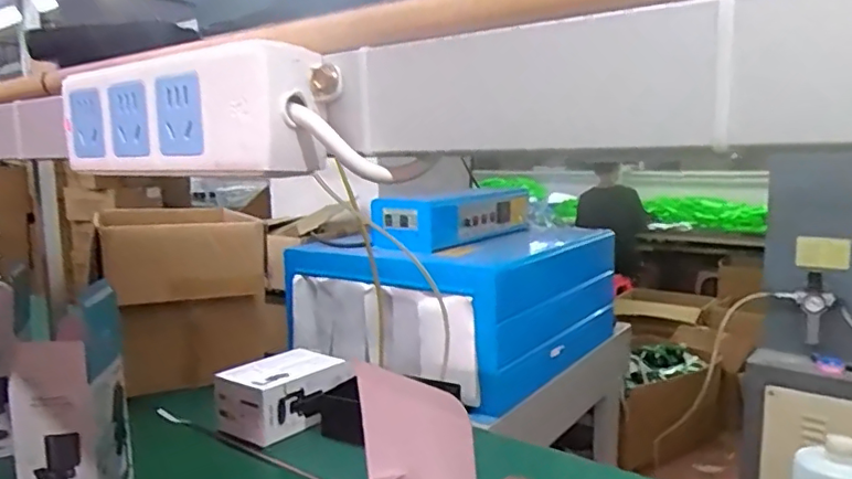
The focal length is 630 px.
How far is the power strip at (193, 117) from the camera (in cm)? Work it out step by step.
Edge pixels: (63, 110), (318, 110)
Real span ≈ 11.8 cm
Span in pixels = 318 − 63 = 255 px
Distance = focal length × real span ÷ span in pixels = 630 × 11.8 ÷ 255 = 29.2 cm
